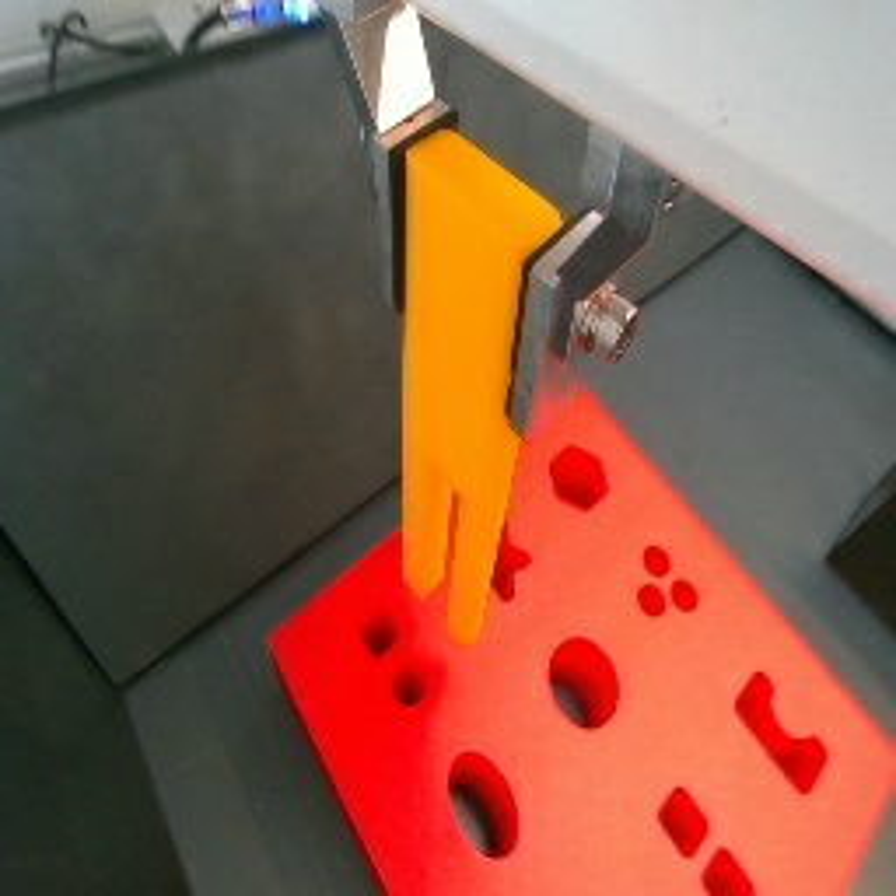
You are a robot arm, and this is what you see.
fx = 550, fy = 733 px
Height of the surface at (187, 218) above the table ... 12.3 centimetres.
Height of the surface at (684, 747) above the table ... 5.0 centimetres.
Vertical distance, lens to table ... 31.4 centimetres.
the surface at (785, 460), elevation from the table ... 0.0 centimetres.
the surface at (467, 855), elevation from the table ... 5.0 centimetres.
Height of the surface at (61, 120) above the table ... 15.8 centimetres.
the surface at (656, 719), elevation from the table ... 5.0 centimetres.
